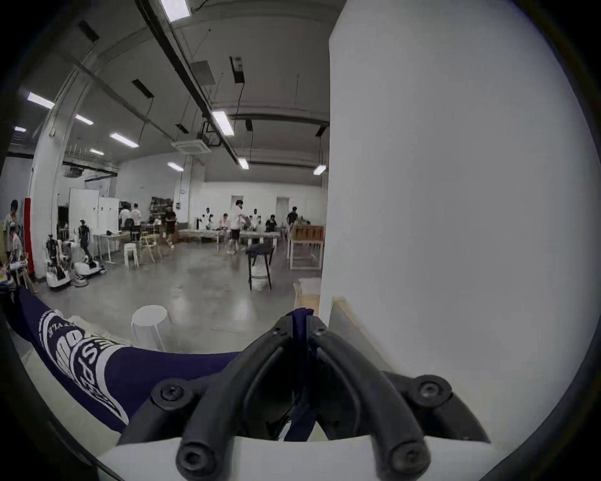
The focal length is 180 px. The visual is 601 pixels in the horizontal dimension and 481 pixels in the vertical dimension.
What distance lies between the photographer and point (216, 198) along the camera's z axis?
6490 mm

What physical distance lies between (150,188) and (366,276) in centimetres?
874.1

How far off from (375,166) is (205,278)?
3423mm

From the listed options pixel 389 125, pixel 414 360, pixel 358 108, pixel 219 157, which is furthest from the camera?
pixel 219 157

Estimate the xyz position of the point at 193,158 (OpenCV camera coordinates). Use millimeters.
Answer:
(-4641, -3581, 6276)

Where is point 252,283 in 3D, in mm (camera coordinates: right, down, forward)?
(-848, 749, 3012)

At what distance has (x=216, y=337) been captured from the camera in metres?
1.513

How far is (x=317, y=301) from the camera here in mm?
2509

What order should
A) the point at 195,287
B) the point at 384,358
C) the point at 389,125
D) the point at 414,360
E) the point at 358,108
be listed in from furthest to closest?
the point at 195,287
the point at 358,108
the point at 389,125
the point at 384,358
the point at 414,360

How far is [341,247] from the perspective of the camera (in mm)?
892

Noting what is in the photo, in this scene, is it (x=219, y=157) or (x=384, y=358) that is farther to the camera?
(x=219, y=157)

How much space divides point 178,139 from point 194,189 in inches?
105.42

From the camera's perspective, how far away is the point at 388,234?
503 millimetres

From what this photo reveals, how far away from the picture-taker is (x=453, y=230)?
0.271 metres

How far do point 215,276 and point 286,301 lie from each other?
1.675m

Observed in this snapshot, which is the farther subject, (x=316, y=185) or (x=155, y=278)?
(x=316, y=185)

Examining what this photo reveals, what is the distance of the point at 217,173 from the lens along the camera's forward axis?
651.1cm

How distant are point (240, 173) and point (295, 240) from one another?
14.613 ft

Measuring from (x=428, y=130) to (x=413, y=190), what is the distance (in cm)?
16.8

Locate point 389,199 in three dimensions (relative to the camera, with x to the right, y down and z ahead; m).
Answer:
(0.279, -0.131, 0.504)

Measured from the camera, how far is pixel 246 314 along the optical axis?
203.9 centimetres

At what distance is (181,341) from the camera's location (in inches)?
51.58

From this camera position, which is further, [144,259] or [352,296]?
[144,259]
